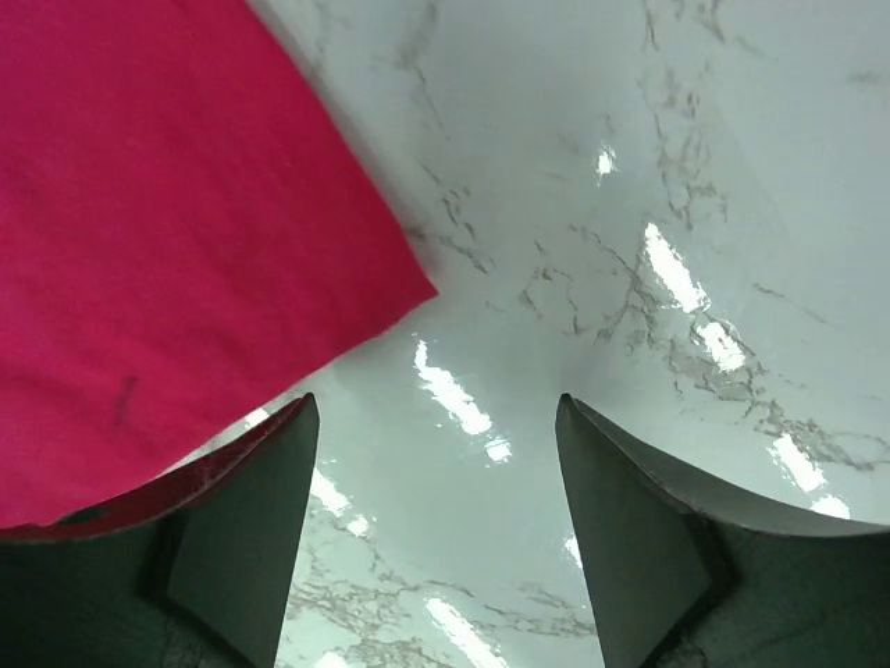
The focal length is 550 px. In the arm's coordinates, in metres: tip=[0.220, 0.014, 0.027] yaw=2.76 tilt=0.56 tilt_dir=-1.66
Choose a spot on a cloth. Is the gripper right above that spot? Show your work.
Cloth: pixel (202, 247)
Going straight down, the gripper lands at: (443, 391)
Gap right in the image ≈ -0.068 m
Gap up in the image ≈ 0.042 m
Image right, in the arm's axes = (cos(yaw), sin(yaw)) = (cos(2.76), sin(2.76)) = (-0.928, 0.372)
Image up, in the arm's axes = (-sin(yaw), cos(yaw)) = (-0.372, -0.928)
Move = gap right × image right + gap up × image up = -0.068 × (-0.928, 0.372) + 0.042 × (-0.372, -0.928) = (0.047, -0.064) m
New position = tip + move = (0.220, 0.014) + (0.047, -0.064) = (0.267, -0.050) m
Distance to move = √(0.047² + (-0.064)²) = 0.079 m
Lined up (within 0.02 m)? 0.079 ≥ 0.02, so no
